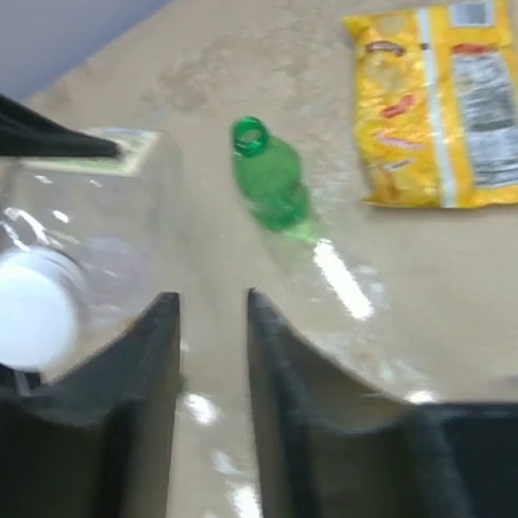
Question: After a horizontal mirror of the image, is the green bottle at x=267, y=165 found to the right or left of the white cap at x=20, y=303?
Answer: Left.

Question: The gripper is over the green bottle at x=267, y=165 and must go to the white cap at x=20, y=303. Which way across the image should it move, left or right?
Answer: Left.

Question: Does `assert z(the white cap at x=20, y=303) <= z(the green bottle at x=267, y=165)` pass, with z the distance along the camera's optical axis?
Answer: Yes.

